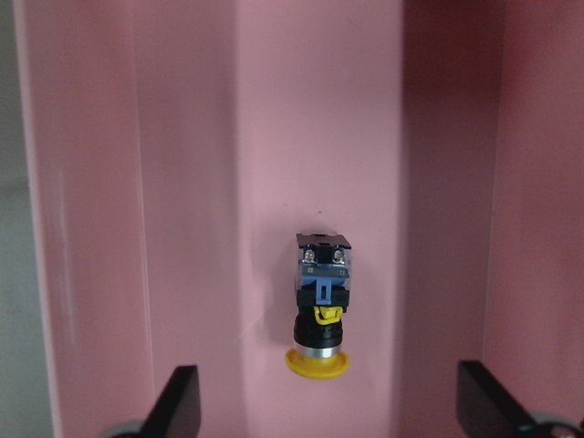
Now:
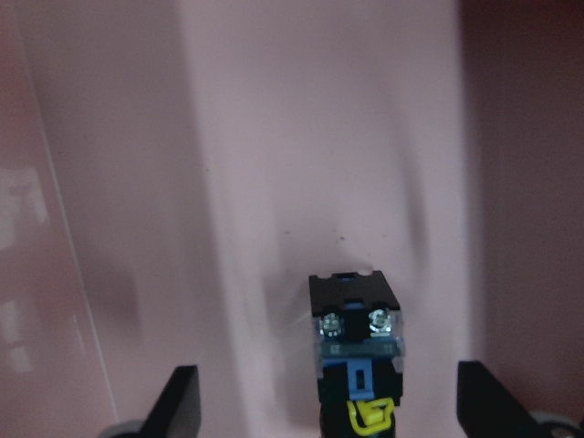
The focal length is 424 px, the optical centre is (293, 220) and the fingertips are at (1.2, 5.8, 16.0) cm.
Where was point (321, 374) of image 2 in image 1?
[300, 287]
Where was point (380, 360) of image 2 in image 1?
[337, 280]
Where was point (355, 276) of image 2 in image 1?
[325, 235]
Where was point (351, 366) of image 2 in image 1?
[319, 283]
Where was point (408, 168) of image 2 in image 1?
[364, 171]
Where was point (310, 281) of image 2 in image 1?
[297, 236]
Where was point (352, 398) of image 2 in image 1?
[317, 303]
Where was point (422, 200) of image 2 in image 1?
[372, 192]
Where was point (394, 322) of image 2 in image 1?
[347, 257]
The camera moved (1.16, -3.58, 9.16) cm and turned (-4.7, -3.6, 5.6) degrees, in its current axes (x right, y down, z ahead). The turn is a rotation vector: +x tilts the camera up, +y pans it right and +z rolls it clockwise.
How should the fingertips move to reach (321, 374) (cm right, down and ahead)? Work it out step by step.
Match in image 1: (300, 287)
Lens distortion: small
Without the rotation = (300, 287) rotated by (4.7, 3.6, -5.6) degrees = (331, 250)
Parallax in y = 250 − 374 = -124 px
Pixels from centre = 250 − 220 = 30 px
Depth = (focal length × move down − pixels from centre × move ahead) / parallax = (424 × (-3.58) − 30 × 9.16) / (-124) = (-1517.92 − 274.8) / (-124) = -1792.72 / (-124) = 14.5 cm
Right of the camera = (x − centre x) × depth / focal length = (321 − 293) × 14.5 / 424 = 1.0 cm
Down from the camera = (y − centre y) × depth / focal length = (374 − 220) × 14.5 / 424 = 5.3 cm
From the fingertips = (right, down, depth) − fingertips = (1.0, 5.3, 14.5) − (1.2, 5.8, 16.0) = (-0.2, -0.5, -1.5) cm
Is that point where the fingertips would close? yes
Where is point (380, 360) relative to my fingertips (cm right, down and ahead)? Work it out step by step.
Match in image 1: (337, 280)
Lens distortion: small
Without the rotation = (337, 280) rotated by (4.7, 3.6, -5.6) degrees = (368, 239)
Parallax in y = 239 − 360 = -121 px
Pixels from centre = 239 − 220 = 19 px
Depth = (focal length × move down − pixels from centre × move ahead) / parallax = (424 × (-3.58) − 19 × 9.16) / (-121) = (-1517.92 − 174.04) / (-121) = -1691.96 / (-121) = 14.0 cm
Right of the camera = (x − centre x) × depth / focal length = (380 − 293) × 14.0 / 424 = 2.9 cm
Down from the camera = (y − centre y) × depth / focal length = (360 − 220) × 14.0 / 424 = 4.6 cm
From the fingertips = (right, down, depth) − fingertips = (2.9, 4.6, 14.0) − (1.2, 5.8, 16.0) = (1.7, -1.2, -2.0) cm
Is that point where the fingertips would close? maybe
